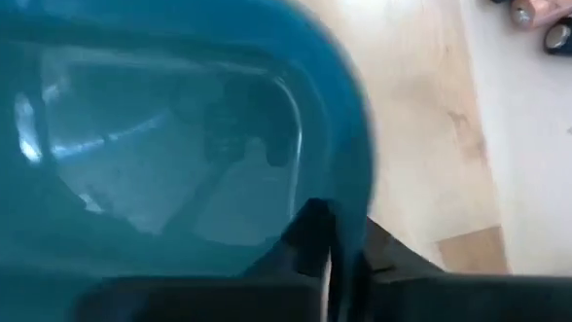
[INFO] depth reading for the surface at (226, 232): 16 cm
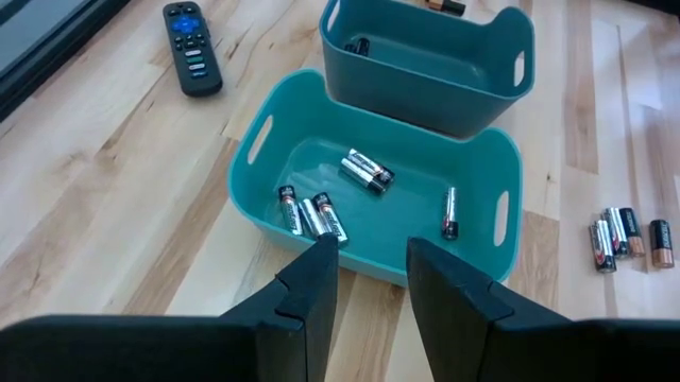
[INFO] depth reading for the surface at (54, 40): 35 cm
